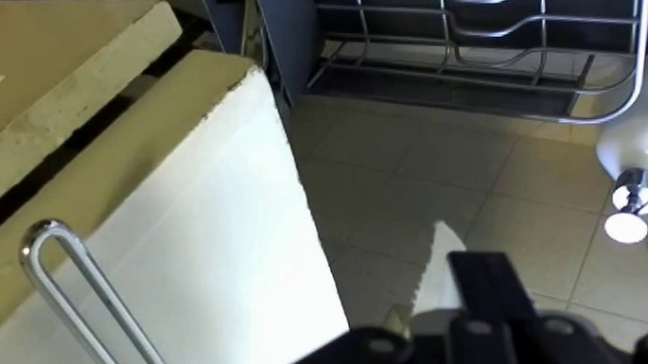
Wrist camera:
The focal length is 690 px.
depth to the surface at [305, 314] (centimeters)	42.0
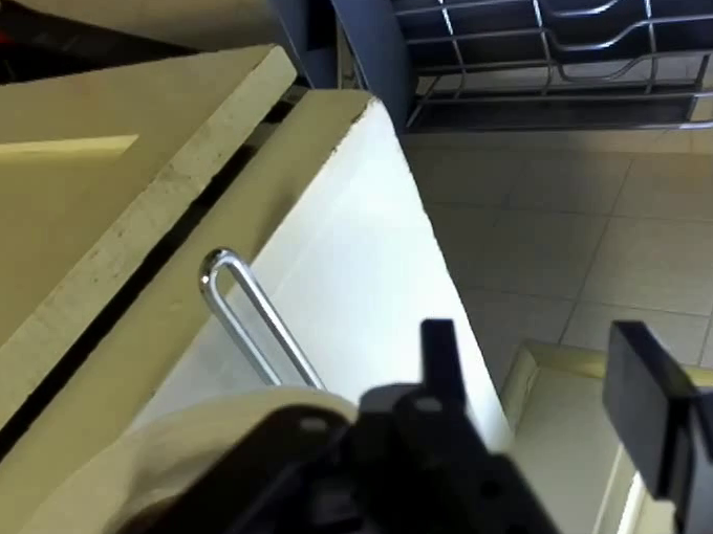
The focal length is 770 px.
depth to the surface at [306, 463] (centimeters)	10.9
